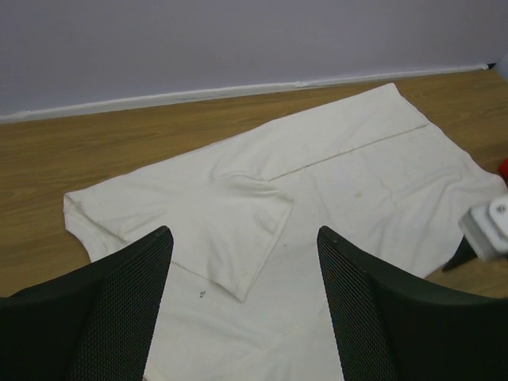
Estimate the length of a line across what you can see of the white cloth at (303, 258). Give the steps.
Physical span ≈ 38.7 cm
Endpoints: (257, 127), (337, 351)
Apparent span = √((337 − 257)² + (351 − 127)²) = 238 px
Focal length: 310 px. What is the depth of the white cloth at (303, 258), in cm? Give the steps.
Distance from the camera = focal length × physical span ÷ apparent span = 310 × 38.7 ÷ 238 = 50.4 cm
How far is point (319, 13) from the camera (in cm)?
56.6
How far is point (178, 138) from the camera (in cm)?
55.4
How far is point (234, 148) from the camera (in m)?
0.552
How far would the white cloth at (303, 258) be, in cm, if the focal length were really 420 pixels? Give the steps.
Distance from the camera = focal length × physical span ÷ apparent span = 420 × 38.7 ÷ 238 = 68.3 cm
